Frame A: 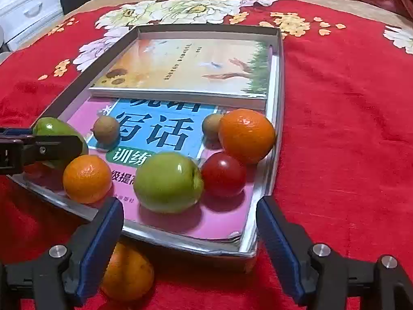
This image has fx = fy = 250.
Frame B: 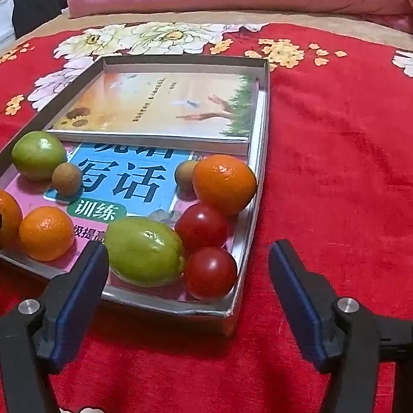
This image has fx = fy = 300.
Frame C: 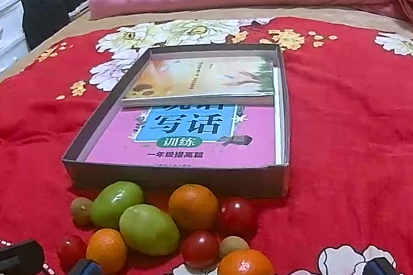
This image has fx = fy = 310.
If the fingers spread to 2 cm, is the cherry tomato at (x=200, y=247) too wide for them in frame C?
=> yes
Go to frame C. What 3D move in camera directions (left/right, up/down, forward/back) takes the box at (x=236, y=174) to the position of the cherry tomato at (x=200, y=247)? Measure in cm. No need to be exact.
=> 3 cm to the left, then 6 cm down, then 3 cm back
